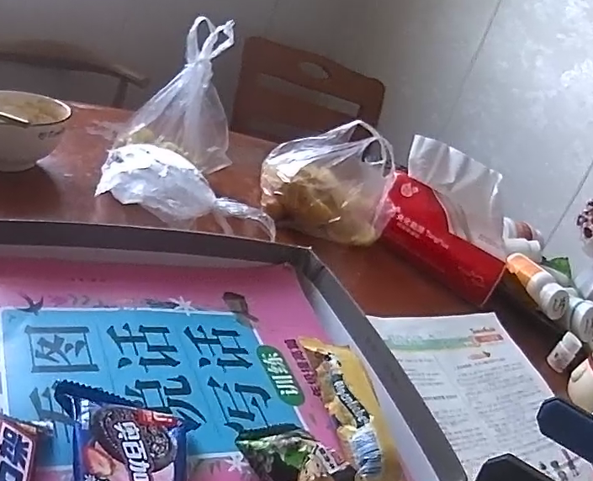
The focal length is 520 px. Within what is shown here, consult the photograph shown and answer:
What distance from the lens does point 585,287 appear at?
0.806 meters

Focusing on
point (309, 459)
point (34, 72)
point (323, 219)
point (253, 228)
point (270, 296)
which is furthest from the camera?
point (34, 72)

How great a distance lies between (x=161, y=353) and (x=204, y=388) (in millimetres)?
34

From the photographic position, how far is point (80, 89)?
120.6 centimetres

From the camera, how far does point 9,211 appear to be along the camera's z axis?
0.382 metres

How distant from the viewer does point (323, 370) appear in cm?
30.9

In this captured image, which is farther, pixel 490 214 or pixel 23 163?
pixel 490 214

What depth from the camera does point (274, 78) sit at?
1292mm

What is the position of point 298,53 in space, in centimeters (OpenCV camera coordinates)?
(2.8, -48.3, 128.5)

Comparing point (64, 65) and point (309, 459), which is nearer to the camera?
point (309, 459)

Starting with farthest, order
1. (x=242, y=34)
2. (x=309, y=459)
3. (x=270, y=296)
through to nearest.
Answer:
(x=242, y=34)
(x=270, y=296)
(x=309, y=459)

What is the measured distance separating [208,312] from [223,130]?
10.66 inches

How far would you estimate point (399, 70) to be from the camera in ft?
4.477

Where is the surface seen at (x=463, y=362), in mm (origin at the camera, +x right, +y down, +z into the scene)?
(163, 105, 472)

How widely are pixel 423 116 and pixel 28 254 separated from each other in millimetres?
1158

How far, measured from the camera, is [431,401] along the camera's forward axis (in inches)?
15.64

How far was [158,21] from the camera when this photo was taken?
1.252 metres

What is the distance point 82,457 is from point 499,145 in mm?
1119

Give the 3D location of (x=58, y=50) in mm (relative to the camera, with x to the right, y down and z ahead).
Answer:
(-541, -505, 1145)

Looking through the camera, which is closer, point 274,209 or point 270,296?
point 270,296

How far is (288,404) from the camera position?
0.986 feet

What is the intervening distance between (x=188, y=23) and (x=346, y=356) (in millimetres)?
1209

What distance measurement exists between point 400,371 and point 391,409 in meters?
0.026
